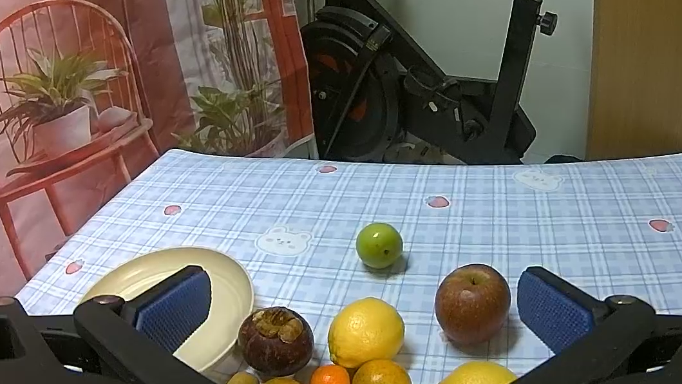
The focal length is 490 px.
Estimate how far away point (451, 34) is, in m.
1.500
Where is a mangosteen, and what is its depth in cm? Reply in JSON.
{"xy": [275, 335], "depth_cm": 34.6}
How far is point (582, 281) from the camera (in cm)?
41.9
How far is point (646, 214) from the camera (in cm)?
49.1
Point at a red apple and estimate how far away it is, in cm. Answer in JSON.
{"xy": [471, 301], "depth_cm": 36.0}
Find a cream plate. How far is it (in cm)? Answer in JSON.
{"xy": [230, 290], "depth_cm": 45.8}
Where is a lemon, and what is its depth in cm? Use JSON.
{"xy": [366, 331], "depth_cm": 34.7}
